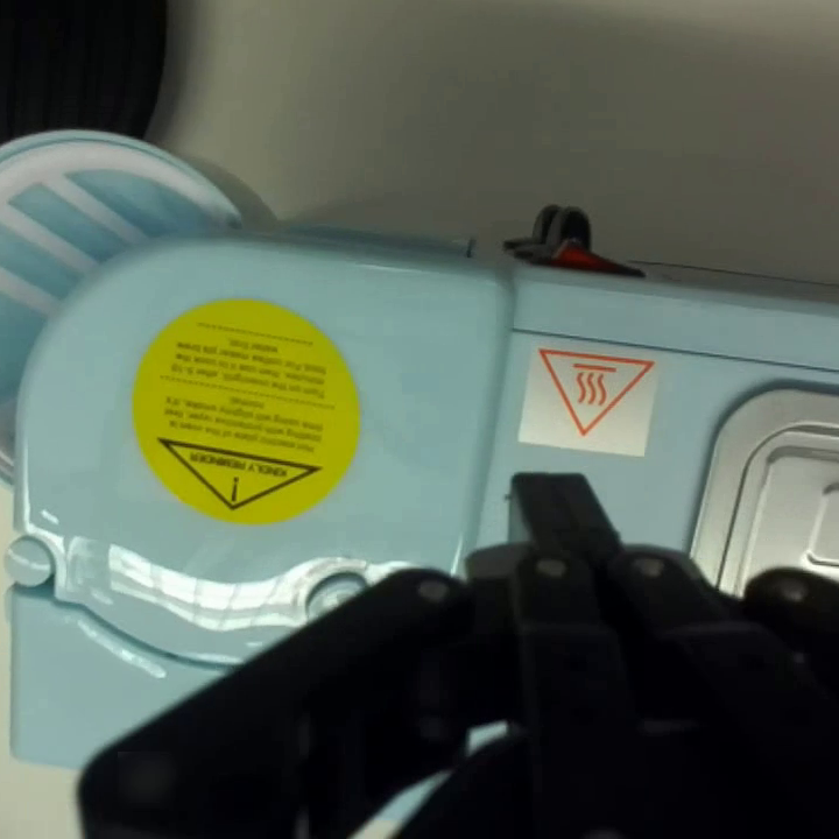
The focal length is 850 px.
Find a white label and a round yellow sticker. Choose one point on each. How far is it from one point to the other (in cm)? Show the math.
White label: pixel (594, 395), depth: about 23.6 cm
Round yellow sticker: pixel (246, 409), depth: about 23.9 cm
Gap in the image plane: about 9.7 cm
Depth gap = 23.9 - 23.6 = 0.3 cm
Total distance = sqrt(gap in the image plane^2 + depth gap^2) = sqrt(9.7^2 + 0.3^2) = 9.7 cm
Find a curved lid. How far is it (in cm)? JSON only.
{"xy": [407, 407], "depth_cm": 23.5}
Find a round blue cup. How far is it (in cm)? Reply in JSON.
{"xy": [16, 263], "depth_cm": 27.0}
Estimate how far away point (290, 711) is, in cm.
9.6
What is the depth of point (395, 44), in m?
0.406
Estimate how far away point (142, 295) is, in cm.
23.4
